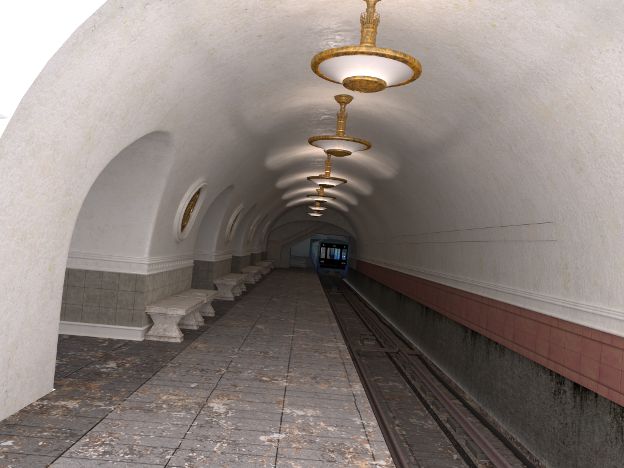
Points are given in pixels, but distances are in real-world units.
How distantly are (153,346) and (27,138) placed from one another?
4334mm

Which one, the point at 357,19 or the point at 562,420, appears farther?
the point at 562,420

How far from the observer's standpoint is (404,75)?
15.9 ft

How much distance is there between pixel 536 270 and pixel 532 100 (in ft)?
9.03

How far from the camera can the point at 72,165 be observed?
4.84 metres

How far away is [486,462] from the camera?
7.09 metres

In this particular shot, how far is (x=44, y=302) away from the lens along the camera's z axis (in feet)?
16.1

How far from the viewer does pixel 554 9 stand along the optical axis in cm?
432

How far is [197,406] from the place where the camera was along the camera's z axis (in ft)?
16.9

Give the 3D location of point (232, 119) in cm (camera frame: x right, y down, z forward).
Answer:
(-120, -173, 813)

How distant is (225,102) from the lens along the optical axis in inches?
285

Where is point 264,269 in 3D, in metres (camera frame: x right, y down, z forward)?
(-2.28, 1.69, 26.13)

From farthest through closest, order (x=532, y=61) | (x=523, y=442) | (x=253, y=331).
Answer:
(x=253, y=331)
(x=523, y=442)
(x=532, y=61)

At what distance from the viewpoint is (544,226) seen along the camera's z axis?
7.10 meters

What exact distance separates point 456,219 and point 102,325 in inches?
272

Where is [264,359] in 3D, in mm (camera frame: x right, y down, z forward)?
(-659, 1726, 7446)

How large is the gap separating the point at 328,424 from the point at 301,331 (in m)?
5.17

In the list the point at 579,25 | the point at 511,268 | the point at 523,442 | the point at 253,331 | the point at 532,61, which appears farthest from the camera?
the point at 253,331

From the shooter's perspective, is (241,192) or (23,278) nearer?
(23,278)

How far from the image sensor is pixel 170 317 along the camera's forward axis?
812 cm

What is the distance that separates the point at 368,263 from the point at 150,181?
20113mm

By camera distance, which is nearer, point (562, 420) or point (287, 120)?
point (562, 420)

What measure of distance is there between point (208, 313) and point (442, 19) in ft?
24.9
